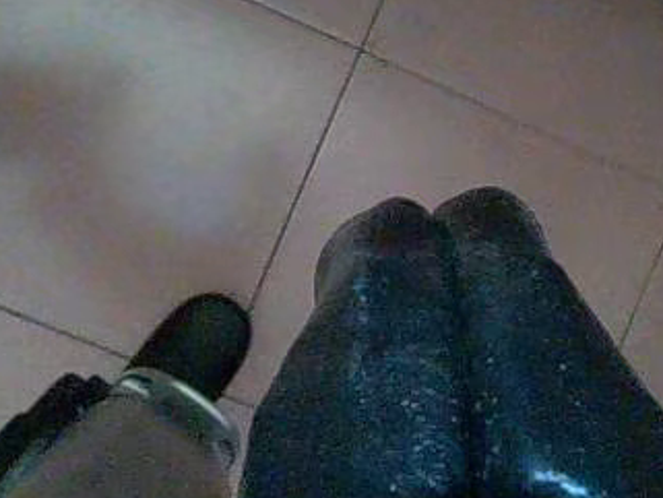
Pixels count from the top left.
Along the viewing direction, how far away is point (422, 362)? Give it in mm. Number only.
63
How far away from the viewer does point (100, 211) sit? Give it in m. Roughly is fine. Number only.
0.65
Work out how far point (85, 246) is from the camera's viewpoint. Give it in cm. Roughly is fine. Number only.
65
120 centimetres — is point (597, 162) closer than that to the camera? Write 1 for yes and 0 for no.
1
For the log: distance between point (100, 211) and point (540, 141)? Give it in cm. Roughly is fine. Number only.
35
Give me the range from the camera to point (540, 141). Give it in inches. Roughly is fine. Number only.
26
